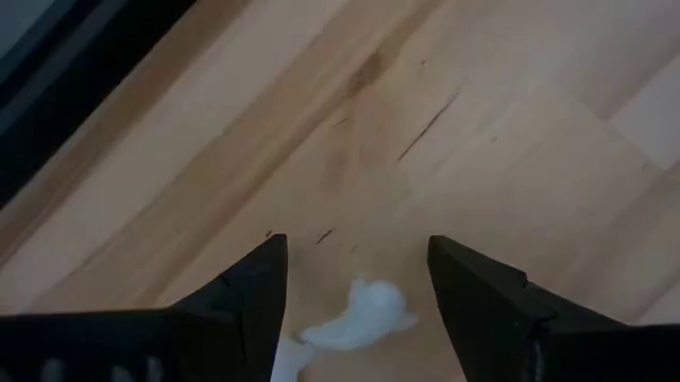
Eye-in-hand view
pixel <424, 197> depth value - 11.1cm
pixel <239, 224> observed depth - 11.7cm
pixel <347, 364> camera depth - 11.1cm
lens-to-pixel <102, 163> distance - 12.4cm
estimated 3D distance, pixel <424, 197> to pixel <344, 324> - 4.8cm
distance from pixel <24, 152> to pixel <239, 224> - 8.0cm
